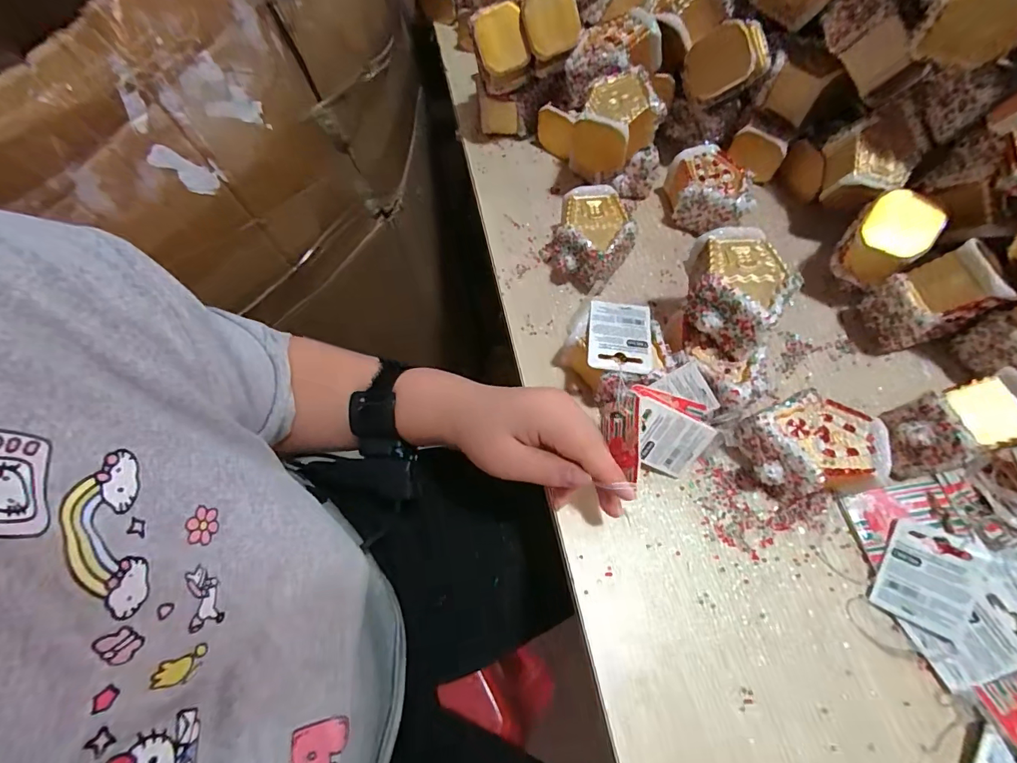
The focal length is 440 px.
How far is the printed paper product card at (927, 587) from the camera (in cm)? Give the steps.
Opposite edges: (884, 554), (984, 592)
Physical span ≈ 6.7 cm
Apparent span = sqrt((984 - 884)^2 + (592 - 554)^2) = 107 px
Distance from the camera = focal length * physical span / apparent span = 440 * 6.7 / 107 = 27.6 cm
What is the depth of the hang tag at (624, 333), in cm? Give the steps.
Opposite edges: (620, 303), (620, 372)
Physical span ≈ 5.0 cm
Apparent span = 372 - 303 = 69 px
Distance from the camera = focal length * physical span / apparent span = 440 * 5.0 / 69 = 31.9 cm
